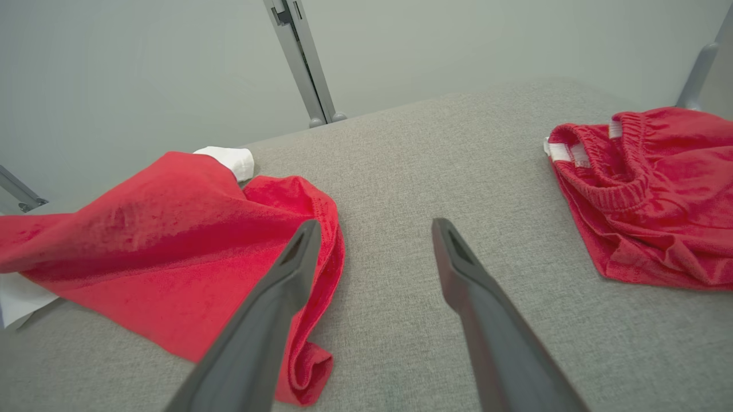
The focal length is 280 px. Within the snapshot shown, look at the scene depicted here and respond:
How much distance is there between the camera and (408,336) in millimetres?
177

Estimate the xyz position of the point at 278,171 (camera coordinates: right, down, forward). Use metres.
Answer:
(-0.107, -0.041, 0.346)

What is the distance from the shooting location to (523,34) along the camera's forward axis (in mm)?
654

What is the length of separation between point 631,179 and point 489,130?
0.15 m

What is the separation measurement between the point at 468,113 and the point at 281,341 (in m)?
0.36

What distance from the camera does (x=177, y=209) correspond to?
0.22 m

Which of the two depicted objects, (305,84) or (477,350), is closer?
(477,350)

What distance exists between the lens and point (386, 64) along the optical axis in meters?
0.70

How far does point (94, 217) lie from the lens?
0.21 metres

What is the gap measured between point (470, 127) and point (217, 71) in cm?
65.1

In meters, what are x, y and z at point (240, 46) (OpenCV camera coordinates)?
(-0.295, -0.374, 0.657)

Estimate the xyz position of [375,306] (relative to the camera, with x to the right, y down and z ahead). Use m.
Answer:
(0.007, 0.070, 0.195)

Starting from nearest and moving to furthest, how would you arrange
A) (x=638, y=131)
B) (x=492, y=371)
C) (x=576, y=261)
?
(x=492, y=371) → (x=576, y=261) → (x=638, y=131)

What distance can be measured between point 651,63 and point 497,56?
0.41 m

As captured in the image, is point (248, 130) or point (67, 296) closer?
point (67, 296)

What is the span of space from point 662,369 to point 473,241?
0.398 feet

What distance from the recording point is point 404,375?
16.4cm

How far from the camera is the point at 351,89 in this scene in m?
0.74

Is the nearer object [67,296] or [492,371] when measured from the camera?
[492,371]

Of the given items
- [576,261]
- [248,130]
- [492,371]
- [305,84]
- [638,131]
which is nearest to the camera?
[492,371]

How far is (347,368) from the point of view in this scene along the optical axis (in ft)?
0.56

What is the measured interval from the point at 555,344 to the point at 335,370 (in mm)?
130

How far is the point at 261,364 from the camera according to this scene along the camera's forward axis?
0.200 ft
